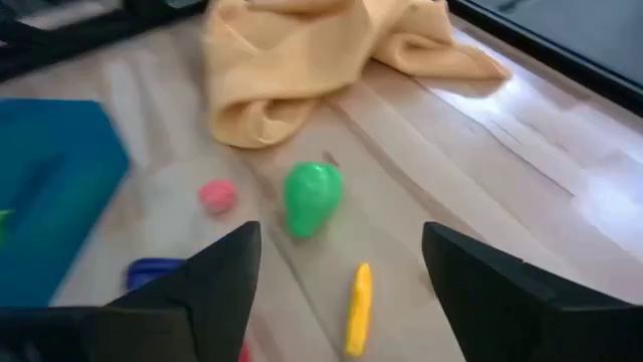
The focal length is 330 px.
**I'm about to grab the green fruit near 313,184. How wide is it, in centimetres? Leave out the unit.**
4.4

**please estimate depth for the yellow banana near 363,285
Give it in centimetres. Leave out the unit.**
23.4

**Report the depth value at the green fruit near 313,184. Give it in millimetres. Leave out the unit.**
249

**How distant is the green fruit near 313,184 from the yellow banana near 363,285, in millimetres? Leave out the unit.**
82

